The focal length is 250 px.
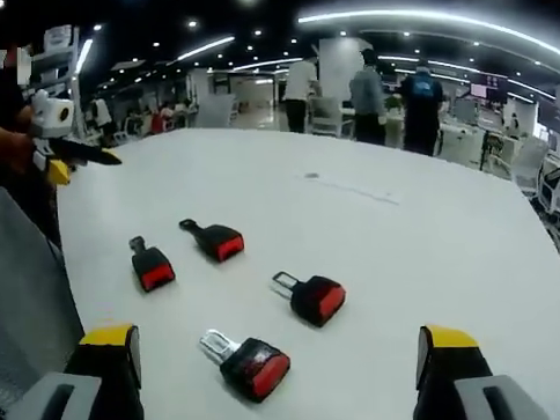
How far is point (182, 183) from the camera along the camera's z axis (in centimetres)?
81.3

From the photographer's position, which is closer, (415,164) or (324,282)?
(324,282)

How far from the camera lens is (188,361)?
209 millimetres

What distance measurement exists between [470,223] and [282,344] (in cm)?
46.1

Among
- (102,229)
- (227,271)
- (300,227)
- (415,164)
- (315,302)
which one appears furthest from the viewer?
(415,164)

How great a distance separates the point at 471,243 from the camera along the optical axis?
1.145 ft

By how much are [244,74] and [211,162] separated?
597.6cm

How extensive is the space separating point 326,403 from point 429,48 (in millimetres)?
6152

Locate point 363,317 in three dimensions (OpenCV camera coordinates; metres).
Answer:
(0.098, 0.123, 0.252)

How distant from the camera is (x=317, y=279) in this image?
0.278 metres

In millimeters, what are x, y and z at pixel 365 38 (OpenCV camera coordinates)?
(1874, -3738, 4126)

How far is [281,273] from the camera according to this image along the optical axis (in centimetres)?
33.9

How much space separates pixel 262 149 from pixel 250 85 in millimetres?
5748

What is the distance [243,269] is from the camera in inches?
14.02

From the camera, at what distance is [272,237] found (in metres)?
0.434

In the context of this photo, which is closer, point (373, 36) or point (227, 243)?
point (227, 243)

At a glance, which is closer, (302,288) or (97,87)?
(302,288)

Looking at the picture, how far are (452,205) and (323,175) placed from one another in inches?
15.63

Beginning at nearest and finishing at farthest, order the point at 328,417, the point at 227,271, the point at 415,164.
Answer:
the point at 328,417 < the point at 227,271 < the point at 415,164

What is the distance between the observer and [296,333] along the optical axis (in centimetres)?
24.1

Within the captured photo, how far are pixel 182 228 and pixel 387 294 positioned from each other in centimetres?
41.5

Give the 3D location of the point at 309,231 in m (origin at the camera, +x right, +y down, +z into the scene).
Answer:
(0.054, 0.039, 0.441)

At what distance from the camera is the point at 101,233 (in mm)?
508
